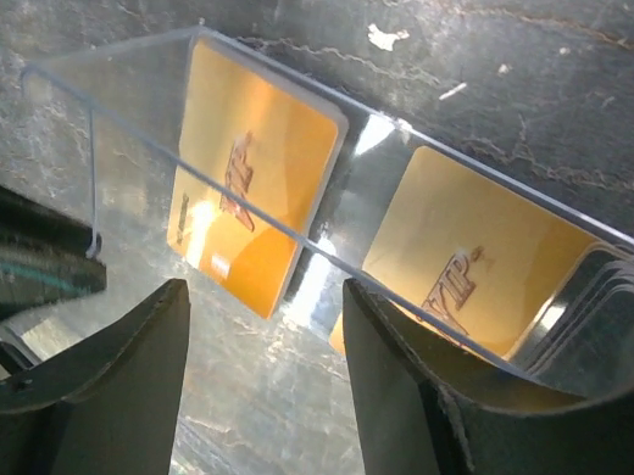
Along the camera's viewing axis, the point at (632, 5) is 10.9cm out.
Of the point at (356, 74) and the point at (181, 171), the lower depth value goes to the point at (356, 74).
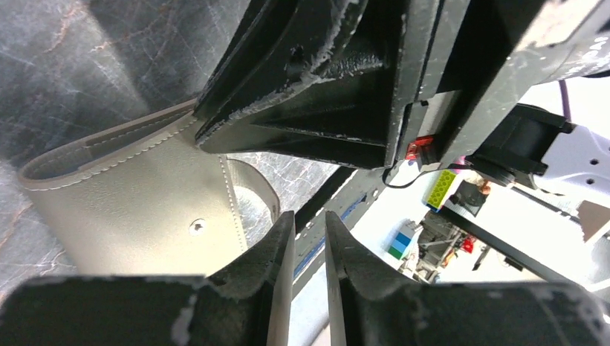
Along the camera's viewing axis, the point at (417, 76) is 6.9cm out.
Of the point at (267, 192) and the point at (13, 100), the lower depth value goes to the point at (13, 100).
